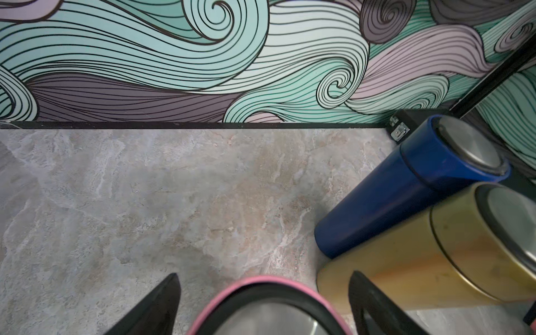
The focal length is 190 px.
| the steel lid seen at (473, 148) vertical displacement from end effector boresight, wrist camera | up: 3.9 centimetres |
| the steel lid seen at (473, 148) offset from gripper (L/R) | right: 15.7 centimetres |
